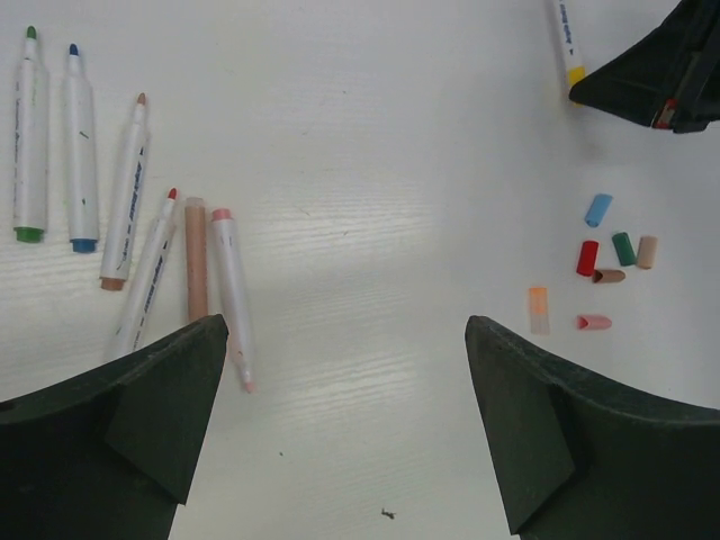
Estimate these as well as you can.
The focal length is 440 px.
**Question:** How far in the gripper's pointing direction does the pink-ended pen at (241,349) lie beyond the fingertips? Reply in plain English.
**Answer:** For the fingertips to be even with the pink-ended pen at (241,349), the arm must advance 5.3 cm.

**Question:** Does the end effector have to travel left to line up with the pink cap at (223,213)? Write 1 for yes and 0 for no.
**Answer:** 1

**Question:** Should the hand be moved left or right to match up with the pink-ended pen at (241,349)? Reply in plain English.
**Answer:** Relative to the gripper, the pink-ended pen at (241,349) is on the left.

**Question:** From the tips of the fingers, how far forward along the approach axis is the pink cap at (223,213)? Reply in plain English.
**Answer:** Depth-wise, along the approach, the pink cap at (223,213) lies in front of the fingers by 11.4 cm.

